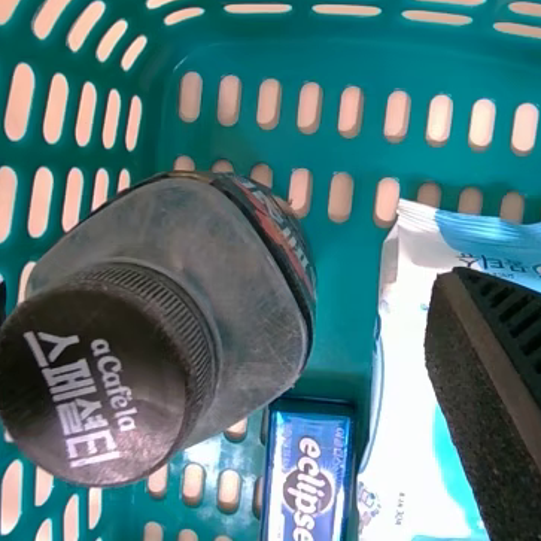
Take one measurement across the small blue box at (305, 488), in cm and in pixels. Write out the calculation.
Actual span ≈ 3.6 cm
Edges: (266, 486), (351, 491)
Span in the image = √((351 − 266)² + (491 − 486)²) = 85 px
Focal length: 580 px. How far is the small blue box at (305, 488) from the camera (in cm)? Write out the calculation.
Depth = focal length × actual span / span in the image = 580 × 3.6 / 85 = 24.6 cm
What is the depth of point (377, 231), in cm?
25.7
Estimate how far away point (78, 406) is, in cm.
10.1
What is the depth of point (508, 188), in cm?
25.0
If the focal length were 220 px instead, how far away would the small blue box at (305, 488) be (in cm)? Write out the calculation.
Depth = focal length × actual span / span in the image = 220 × 3.6 / 85 = 9.3 cm
